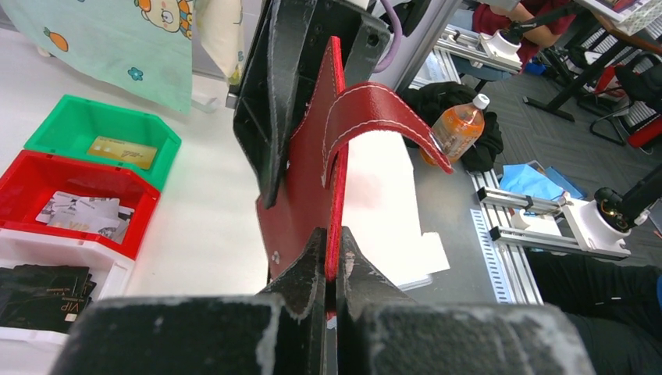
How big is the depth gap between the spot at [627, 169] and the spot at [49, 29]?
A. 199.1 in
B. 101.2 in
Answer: B
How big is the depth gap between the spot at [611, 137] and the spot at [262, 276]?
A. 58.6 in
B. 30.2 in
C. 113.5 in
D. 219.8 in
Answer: C
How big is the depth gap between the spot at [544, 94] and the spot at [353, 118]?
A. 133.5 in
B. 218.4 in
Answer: A
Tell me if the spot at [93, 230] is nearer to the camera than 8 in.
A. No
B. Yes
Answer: A
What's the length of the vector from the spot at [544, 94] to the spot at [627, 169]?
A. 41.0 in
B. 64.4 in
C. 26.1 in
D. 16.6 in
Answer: A
